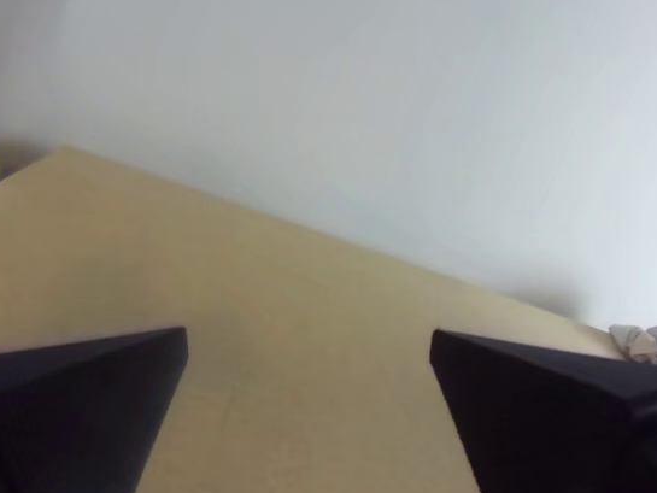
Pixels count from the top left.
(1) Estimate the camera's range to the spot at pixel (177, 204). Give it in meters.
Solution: 0.446
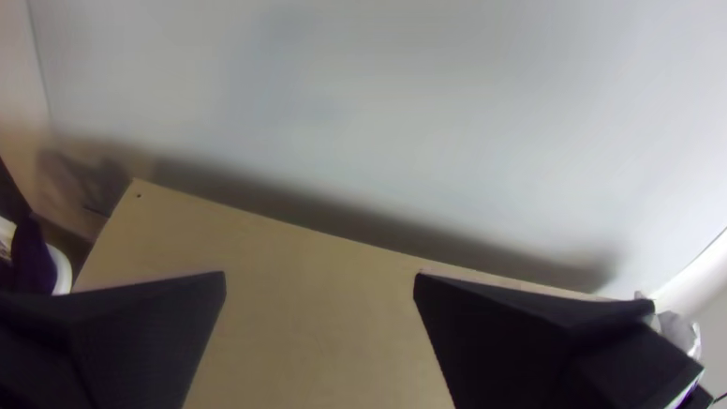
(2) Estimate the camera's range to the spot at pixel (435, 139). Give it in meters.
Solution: 0.445
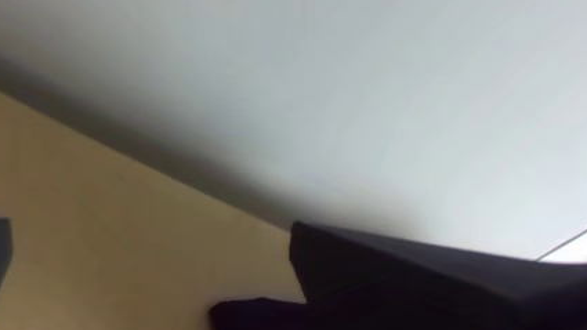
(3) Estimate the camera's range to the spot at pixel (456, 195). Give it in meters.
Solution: 0.847
